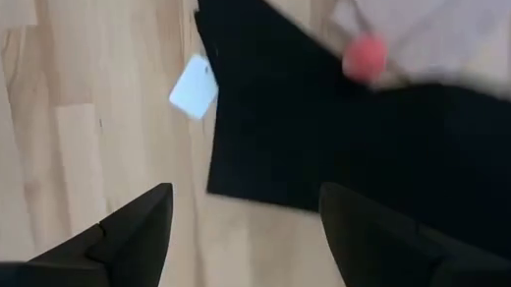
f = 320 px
how far do the fingers have to go forward to get to the small white tag
7.4 in
The small white tag sits on which side of the fingers, left or right?
left
